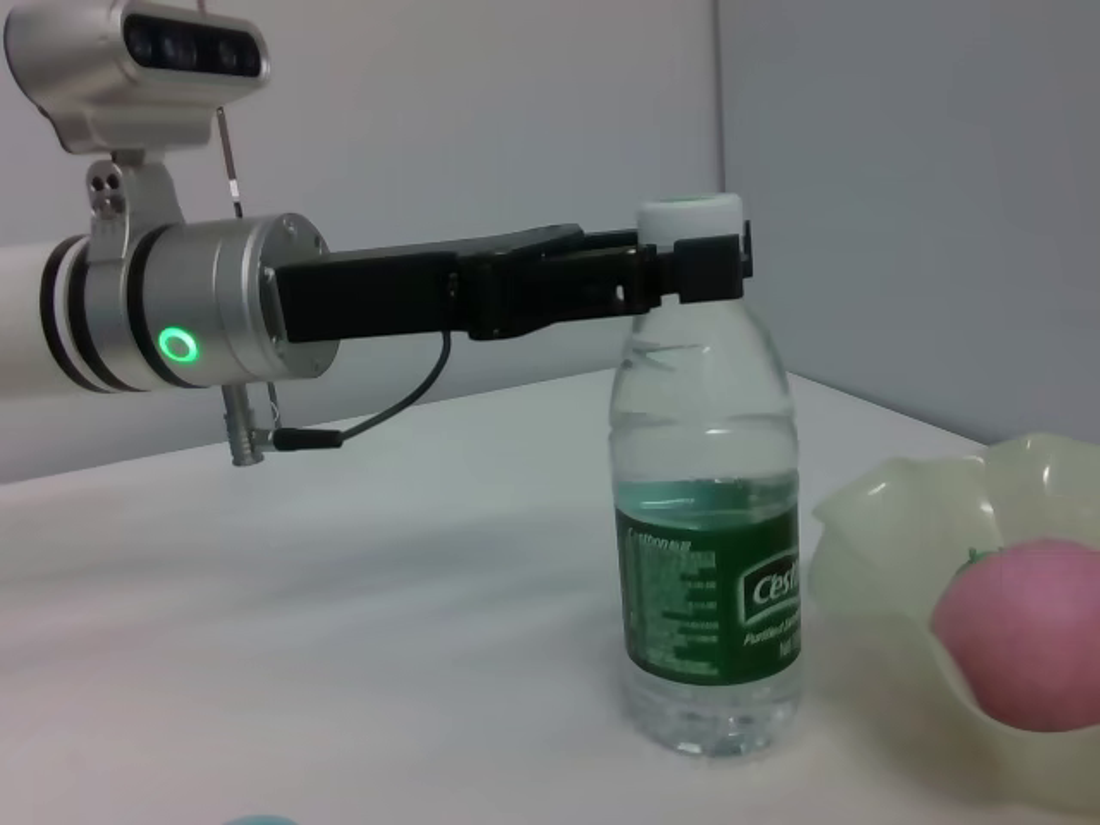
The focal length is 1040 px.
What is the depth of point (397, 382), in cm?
76.5
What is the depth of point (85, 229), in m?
0.657
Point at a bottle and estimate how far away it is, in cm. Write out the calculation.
Position in the image: (705, 442)
Endpoints: (700, 305), (710, 756)
Size in the image = √((710 − 700)² + (756 − 305)²) = 451 px
Actual size ≈ 14.6 cm
Depth = focal length × actual size / size in the image = 1040 × 14.6 / 451 = 33.7 cm
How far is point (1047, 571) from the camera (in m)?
0.325
